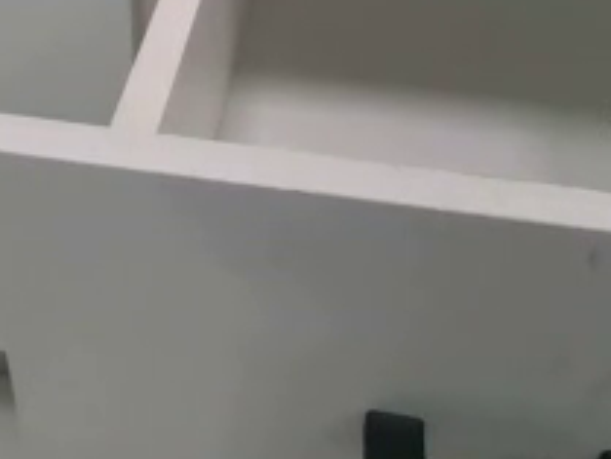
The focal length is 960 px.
How far away from the viewer does point column 229, row 62 sit? Answer in a sentence.
Answer:
The estimated depth of point column 229, row 62 from the camera is 53.8cm.
How far away from the viewer does the pulled-out white drawer at column 434, row 334 sit? Answer in a sentence.
Answer:
The estimated depth of the pulled-out white drawer at column 434, row 334 from the camera is 31.1cm.
How far away from the viewer does point column 361, row 10 sit? Answer in a sentence.
Answer:
The estimated depth of point column 361, row 10 from the camera is 63.4cm.
